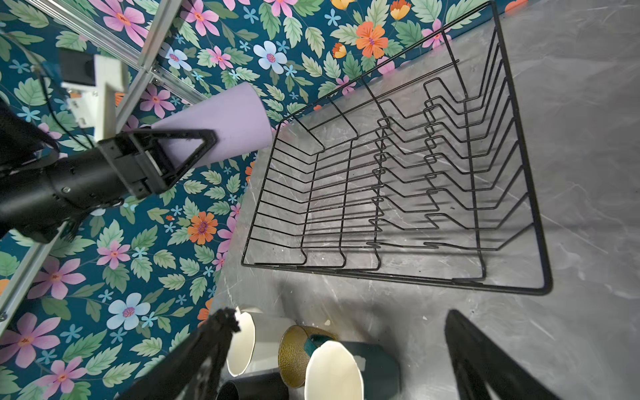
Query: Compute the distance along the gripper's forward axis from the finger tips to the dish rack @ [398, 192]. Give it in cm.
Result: I'd say 30.0 cm.
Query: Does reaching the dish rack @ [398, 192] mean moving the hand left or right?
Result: Confirmed: right.
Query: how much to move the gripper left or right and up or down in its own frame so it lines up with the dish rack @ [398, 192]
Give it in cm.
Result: It's 12.0 cm right and 9.4 cm down.
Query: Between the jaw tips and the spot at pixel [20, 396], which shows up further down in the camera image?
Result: The spot at pixel [20, 396] is further down in the camera image.
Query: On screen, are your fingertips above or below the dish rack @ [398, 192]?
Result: The fingertips appear below the dish rack @ [398, 192] in the picture.
